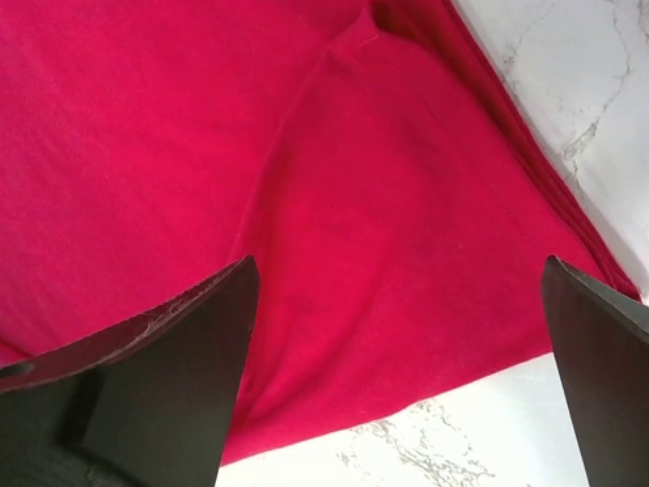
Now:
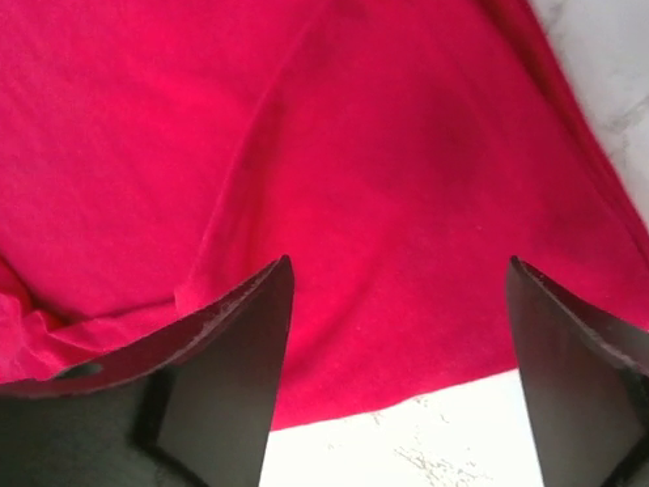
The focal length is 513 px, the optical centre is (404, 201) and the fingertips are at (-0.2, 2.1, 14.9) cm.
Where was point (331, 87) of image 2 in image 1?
[328, 134]
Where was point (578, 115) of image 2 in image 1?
[535, 148]
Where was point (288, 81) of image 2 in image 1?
[291, 132]
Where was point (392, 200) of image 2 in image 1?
[385, 228]
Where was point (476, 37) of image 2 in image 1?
[446, 89]
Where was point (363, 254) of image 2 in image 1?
[363, 276]
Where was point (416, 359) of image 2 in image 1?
[415, 367]
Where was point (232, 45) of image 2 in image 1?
[241, 102]
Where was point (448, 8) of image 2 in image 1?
[420, 67]
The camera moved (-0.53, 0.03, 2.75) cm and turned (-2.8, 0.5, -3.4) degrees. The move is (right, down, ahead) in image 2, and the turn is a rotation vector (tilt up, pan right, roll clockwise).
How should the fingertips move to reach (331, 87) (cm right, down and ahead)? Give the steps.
Match in image 1: (328, 134)
Lens distortion: small
Without the rotation = (328, 134) rotated by (2.8, -0.5, 3.4) degrees = (328, 104)
Parallax in y = 104 - 87 = 17 px
Pixels from centre = 104 - 201 = -97 px
Depth = (focal length * move down - pixels from centre * move ahead) / parallax = (513 * 0.03 - (-97) * 2.75) / 17 = (15.39 - (-266.75)) / 17 = 282.14 / 17 = 16.6 cm
Right of the camera = (x - centre x) * depth / focal length = (331 - 404) * 16.6 / 513 = -2.4 cm
Down from the camera = (y - centre y) * depth / focal length = (87 - 201) * 16.6 / 513 = -3.7 cm
Offset = (right, down, depth) - fingertips = (-2.4, -3.7, 16.6) - (-0.2, 2.1, 14.9) = (-2.2, -5.8, 1.7) cm
Between the fingers? no
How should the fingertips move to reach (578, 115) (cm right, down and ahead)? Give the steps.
Match in image 1: (535, 148)
Lens distortion: small
Without the rotation = (535, 148) rotated by (2.8, -0.5, 3.4) degrees = (535, 130)
Parallax in x = 535 - 578 = -43 px
Pixels from centre = 535 - 404 = 131 px
Depth = (focal length * move right - pixels from centre * move ahead) / parallax = (513 * (-0.53) - 131 * 2.75) / (-43) = (-271.89 - 360.25) / (-43) = -632.14 / (-43) = 14.7 cm
Right of the camera = (x - centre x) * depth / focal length = (578 - 404) * 14.7 / 513 = 5.0 cm
Down from the camera = (y - centre y) * depth / focal length = (115 - 201) * 14.7 / 513 = -2.5 cm
Offset = (right, down, depth) - fingertips = (5.0, -2.5, 14.7) - (-0.2, 2.1, 14.9) = (5.2, -4.6, -0.2) cm
Between the fingers? no
